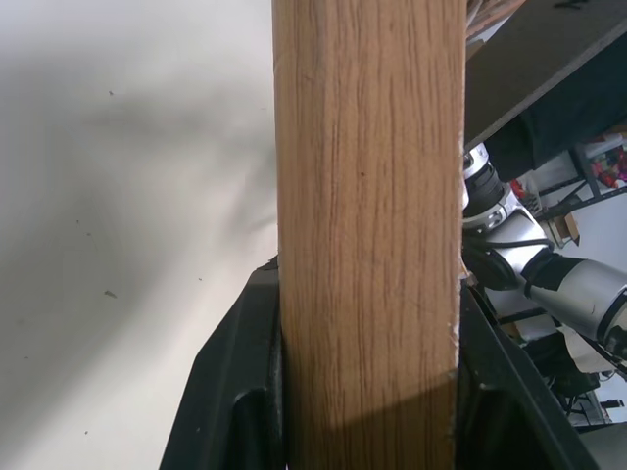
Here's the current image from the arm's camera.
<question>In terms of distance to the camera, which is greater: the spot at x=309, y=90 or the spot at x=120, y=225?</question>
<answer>the spot at x=120, y=225</answer>
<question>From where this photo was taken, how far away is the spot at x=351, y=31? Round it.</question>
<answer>approximately 0.06 metres</answer>
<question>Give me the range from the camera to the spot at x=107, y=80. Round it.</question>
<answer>approximately 0.25 metres</answer>
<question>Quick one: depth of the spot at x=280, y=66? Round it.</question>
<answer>approximately 0.07 metres</answer>
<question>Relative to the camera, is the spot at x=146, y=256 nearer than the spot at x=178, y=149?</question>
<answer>yes</answer>
